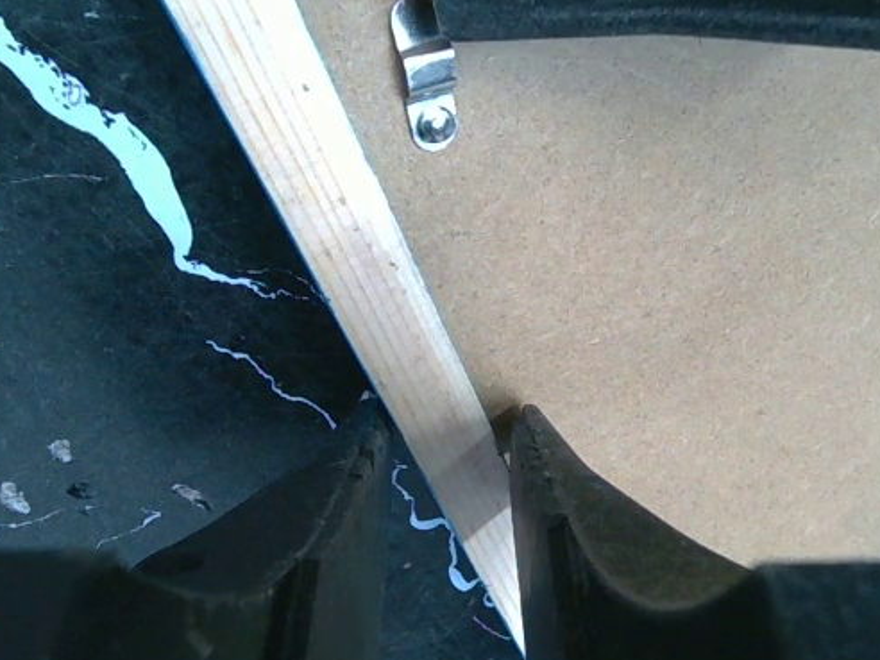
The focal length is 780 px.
Euclidean distance to the small metal clip seen at x=426, y=50 from fingertips (millimetres): 69
